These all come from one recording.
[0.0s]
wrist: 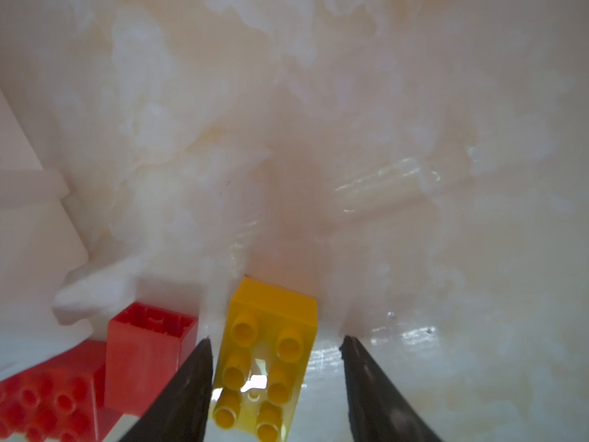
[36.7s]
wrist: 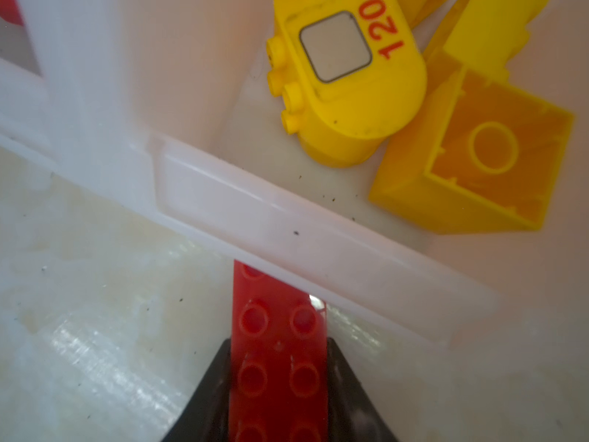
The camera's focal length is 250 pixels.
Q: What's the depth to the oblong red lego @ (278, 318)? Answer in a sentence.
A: In this image, the depth of the oblong red lego @ (278, 318) is roughly 8.0 centimeters.
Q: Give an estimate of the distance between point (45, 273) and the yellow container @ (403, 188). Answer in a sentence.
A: The straight-line distance between point (45, 273) and the yellow container @ (403, 188) is 14.1 centimeters.
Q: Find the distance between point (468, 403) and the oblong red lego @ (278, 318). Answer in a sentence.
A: The estimated distance from the oblong red lego @ (278, 318) to point (468, 403) is 8.6 centimeters.
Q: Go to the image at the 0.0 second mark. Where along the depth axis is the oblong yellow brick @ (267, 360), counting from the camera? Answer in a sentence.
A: The camera is separated from the oblong yellow brick @ (267, 360) by 8.8 centimeters.
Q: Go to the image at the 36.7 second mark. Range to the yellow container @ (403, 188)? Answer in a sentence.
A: The z-distance from the camera to the yellow container @ (403, 188) is 8.1 centimeters.
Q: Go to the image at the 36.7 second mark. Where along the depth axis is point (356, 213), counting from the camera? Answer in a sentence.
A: The distance between the lens and point (356, 213) is 10.5 centimeters.
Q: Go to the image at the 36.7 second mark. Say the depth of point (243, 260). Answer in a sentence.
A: Point (243, 260) lies at roughly 6.9 centimeters from the camera.
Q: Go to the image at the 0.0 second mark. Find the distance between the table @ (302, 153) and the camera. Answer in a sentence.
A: As far as I can tell, the table @ (302, 153) is 9.4 centimeters from the camera.
